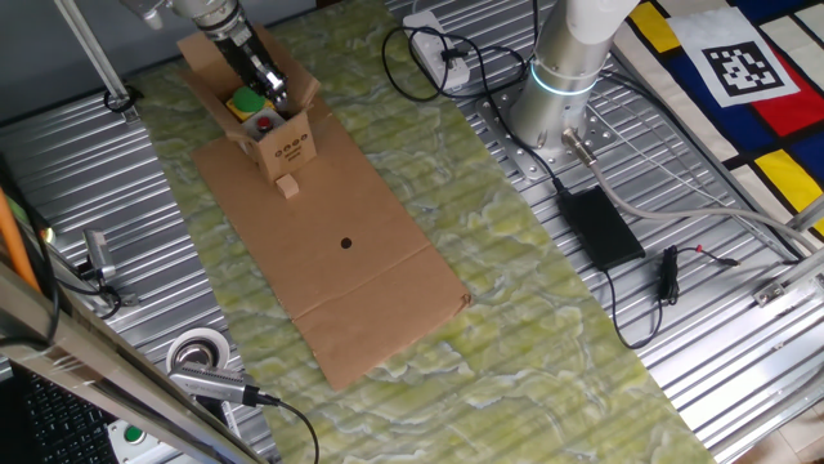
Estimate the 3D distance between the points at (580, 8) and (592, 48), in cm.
9.9
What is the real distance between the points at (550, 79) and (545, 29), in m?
0.09
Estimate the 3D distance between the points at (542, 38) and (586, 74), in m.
0.10
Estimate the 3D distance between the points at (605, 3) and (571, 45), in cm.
9.9
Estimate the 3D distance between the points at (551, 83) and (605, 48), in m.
0.11
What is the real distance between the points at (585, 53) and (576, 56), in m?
0.01
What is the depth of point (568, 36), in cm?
96.5
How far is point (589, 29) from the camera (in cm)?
93.7
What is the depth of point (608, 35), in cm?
96.1
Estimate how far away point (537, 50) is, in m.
1.06
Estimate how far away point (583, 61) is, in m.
1.00
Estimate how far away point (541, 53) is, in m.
1.04
